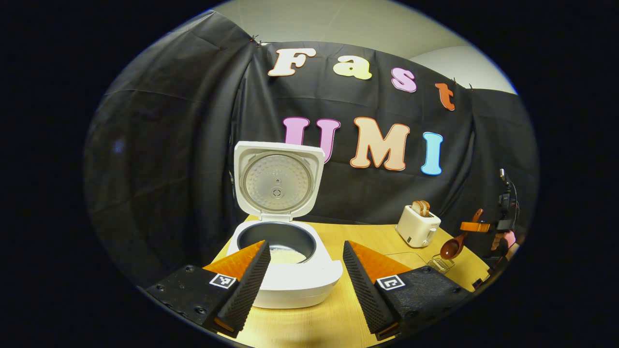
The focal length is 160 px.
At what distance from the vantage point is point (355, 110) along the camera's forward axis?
733 millimetres

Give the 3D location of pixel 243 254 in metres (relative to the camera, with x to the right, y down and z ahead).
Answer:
(-0.055, 0.075, 0.108)

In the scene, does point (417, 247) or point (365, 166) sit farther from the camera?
point (365, 166)

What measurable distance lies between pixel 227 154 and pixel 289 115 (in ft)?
1.384

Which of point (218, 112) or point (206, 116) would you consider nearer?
point (206, 116)

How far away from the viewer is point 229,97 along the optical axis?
2.152 feet

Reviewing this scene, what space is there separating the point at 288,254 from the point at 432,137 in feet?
3.229

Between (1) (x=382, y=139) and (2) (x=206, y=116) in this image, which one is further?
(1) (x=382, y=139)

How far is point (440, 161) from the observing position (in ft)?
2.195

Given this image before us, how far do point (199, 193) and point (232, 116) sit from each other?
0.489m

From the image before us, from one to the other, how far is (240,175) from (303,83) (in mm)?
732

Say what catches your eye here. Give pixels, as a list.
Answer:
- rice cooker [290, 275]

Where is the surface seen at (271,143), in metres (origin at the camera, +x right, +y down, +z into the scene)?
(-0.094, -0.094, 0.370)

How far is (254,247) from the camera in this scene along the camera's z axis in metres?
0.123

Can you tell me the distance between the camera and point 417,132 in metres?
0.693

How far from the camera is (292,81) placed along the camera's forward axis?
756 millimetres

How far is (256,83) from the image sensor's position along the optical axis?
2.419 feet

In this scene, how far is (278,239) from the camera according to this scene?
0.446 m
